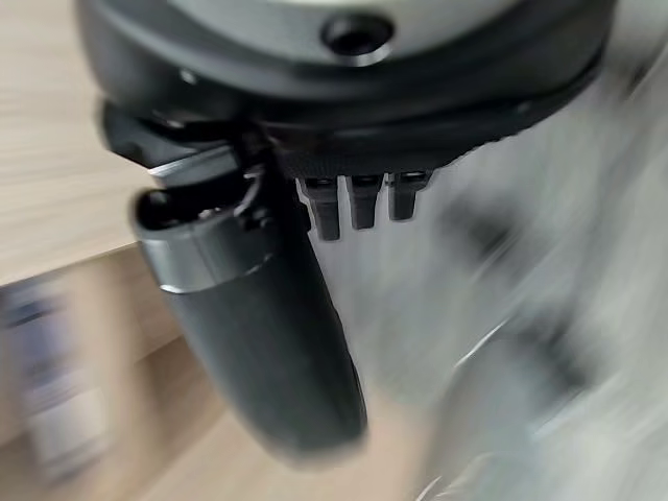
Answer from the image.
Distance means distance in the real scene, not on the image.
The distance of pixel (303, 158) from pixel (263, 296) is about 3.1cm.
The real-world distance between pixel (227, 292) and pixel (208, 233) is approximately 1.3cm.
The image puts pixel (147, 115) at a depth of 5.5cm.
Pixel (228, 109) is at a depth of 5.2cm.
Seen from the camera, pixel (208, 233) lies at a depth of 6.0cm.
